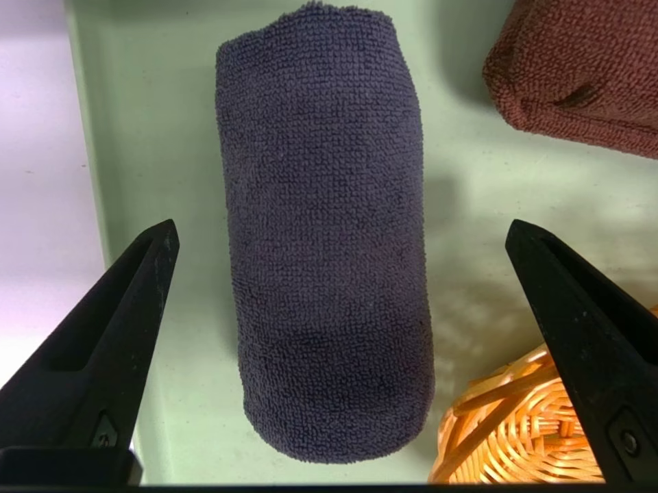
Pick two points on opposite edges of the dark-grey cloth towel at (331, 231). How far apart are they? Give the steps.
Actual span ≈ 5.4 cm
Endpoints: (229, 241), (422, 224)
Span in pixels = √((422 - 229)² + (241 - 224)²) = 194 px
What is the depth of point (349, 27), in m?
0.099
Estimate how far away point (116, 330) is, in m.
0.082
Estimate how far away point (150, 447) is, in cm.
18.0
